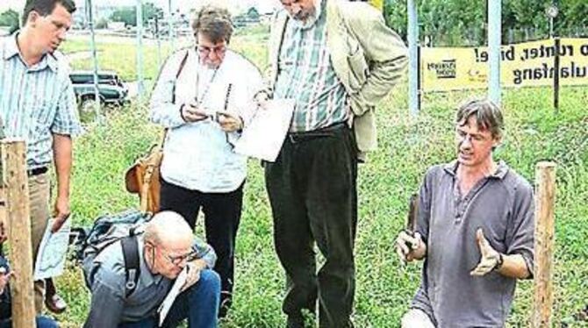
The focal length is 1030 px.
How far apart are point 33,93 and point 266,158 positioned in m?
1.02

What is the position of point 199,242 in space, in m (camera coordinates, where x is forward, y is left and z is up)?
(4.36, 0.40, -0.33)

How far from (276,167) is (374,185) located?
3.43 metres

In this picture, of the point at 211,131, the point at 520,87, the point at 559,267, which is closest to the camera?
the point at 211,131

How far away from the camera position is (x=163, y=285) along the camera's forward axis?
4.05 m

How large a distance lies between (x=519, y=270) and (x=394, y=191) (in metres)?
4.30

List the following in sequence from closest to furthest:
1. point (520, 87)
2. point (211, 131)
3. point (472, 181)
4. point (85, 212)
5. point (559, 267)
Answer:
point (472, 181), point (211, 131), point (559, 267), point (85, 212), point (520, 87)

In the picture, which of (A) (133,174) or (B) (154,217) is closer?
(B) (154,217)

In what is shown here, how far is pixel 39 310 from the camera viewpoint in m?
4.69

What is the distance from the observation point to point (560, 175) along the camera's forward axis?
25.6 feet

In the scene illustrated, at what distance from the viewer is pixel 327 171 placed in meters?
4.46

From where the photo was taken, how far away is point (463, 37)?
28.3 m

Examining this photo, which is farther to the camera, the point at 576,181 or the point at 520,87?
the point at 520,87

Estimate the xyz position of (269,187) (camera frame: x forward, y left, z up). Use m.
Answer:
(4.68, 0.11, -0.11)

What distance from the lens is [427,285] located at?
3.71 m

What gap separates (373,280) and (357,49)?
1797mm

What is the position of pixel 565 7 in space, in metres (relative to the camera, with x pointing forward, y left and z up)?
(22.38, -5.91, 3.41)

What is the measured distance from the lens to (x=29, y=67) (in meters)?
4.28

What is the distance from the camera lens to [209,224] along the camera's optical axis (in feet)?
16.2

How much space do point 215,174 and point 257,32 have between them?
50.7 ft

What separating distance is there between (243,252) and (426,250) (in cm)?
281

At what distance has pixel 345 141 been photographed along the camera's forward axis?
14.7 ft

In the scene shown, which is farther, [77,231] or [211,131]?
[77,231]
